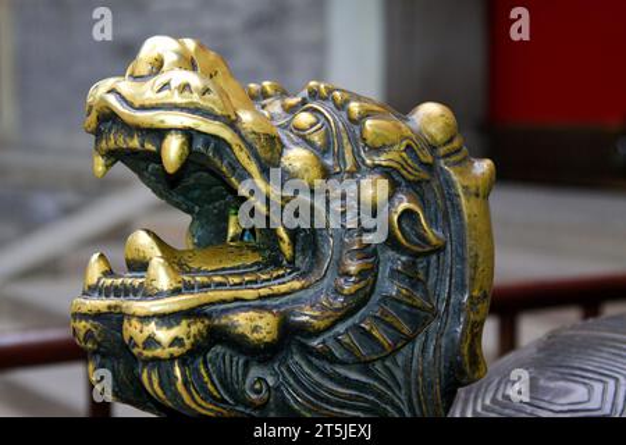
Could you tell me the width of the dragon head sculpture at (x=285, y=274), in m? Roughly is fine. Answer in JSON.
Answer: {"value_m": 0.3}
the depth at the dragon head sculpture at (x=285, y=274), in m? Roughly is fine. Answer in JSON.
Answer: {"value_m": 1.3}
